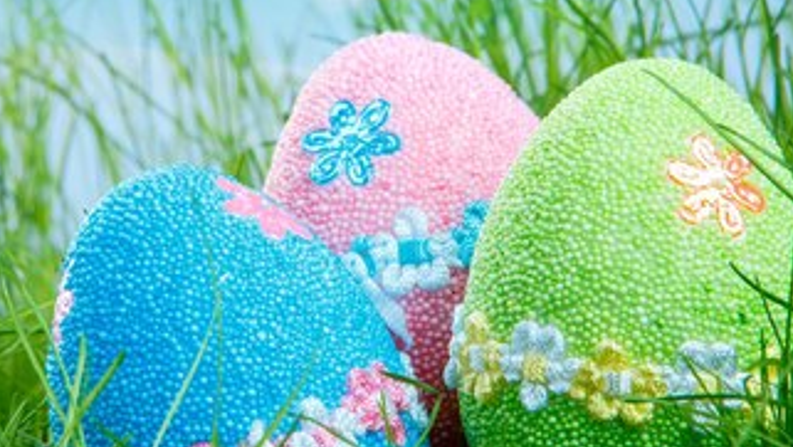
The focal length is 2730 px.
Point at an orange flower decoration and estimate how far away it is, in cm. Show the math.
Location: (715, 186)
Opposite edges: (690, 139), (742, 235)
Apparent span = √((742 - 690)² + (235 - 139)²) = 109 px
Physical span ≈ 1.7 cm
Depth = focal length · physical span / apparent span = 2730 · 1.7 / 109 = 42.6 cm
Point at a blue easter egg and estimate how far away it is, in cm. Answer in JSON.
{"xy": [230, 364], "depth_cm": 41.7}
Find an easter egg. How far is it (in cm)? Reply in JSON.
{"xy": [631, 287], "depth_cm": 41.5}
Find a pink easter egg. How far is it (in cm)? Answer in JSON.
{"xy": [403, 181], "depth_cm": 45.8}
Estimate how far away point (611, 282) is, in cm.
41.5
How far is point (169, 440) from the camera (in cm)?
41.8
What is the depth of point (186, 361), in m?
0.417
